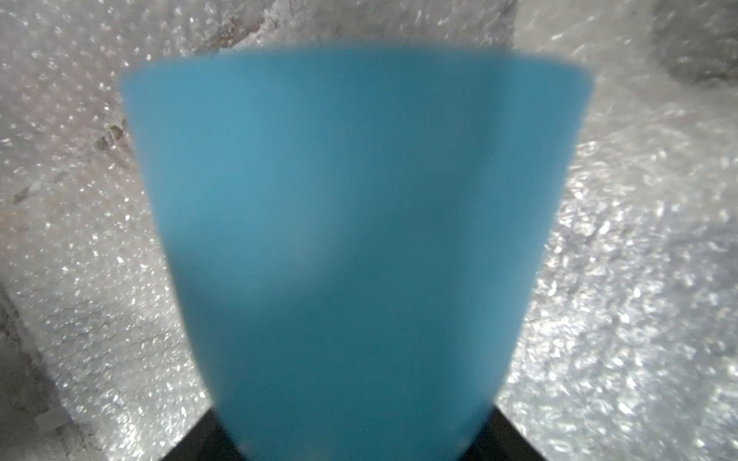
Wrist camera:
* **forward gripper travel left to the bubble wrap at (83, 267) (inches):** 3.0
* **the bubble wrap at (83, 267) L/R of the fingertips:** left
